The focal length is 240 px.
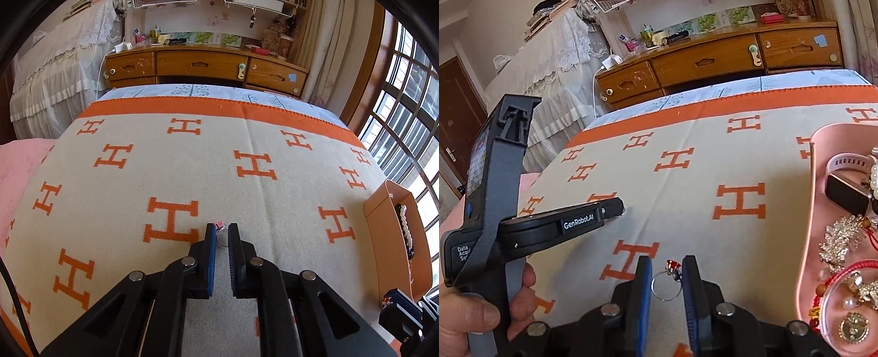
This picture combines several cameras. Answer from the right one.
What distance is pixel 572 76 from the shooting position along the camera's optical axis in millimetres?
1262

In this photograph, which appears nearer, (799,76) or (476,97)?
(799,76)

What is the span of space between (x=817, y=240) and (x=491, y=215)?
0.678 feet

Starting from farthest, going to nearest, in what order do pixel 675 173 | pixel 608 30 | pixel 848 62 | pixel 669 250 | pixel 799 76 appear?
1. pixel 608 30
2. pixel 848 62
3. pixel 799 76
4. pixel 675 173
5. pixel 669 250

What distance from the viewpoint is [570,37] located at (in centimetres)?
119.9

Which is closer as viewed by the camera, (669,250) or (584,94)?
(669,250)

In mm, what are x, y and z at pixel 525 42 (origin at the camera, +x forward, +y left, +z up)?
(1489, 1047, 1101)

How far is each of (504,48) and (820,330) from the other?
9.084ft

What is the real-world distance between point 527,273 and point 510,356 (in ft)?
0.379

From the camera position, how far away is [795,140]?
23.9 centimetres

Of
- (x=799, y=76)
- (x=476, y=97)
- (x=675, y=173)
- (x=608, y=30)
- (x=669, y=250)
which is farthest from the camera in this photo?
(x=476, y=97)

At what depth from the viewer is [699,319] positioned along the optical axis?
0.233 ft

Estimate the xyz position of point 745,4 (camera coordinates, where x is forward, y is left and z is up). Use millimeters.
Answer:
(1081, -492, 1032)

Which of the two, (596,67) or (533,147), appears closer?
(596,67)

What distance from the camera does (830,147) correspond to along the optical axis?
164mm

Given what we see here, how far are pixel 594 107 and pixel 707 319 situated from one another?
4.585ft

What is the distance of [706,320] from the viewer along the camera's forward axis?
7.0 centimetres

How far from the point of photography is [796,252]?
0.142m

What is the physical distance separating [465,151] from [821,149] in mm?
3585

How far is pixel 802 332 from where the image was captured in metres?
0.057

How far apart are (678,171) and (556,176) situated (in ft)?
0.879

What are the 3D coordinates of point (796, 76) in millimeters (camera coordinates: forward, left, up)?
(392, -267, 208)

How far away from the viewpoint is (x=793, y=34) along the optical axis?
69.8cm
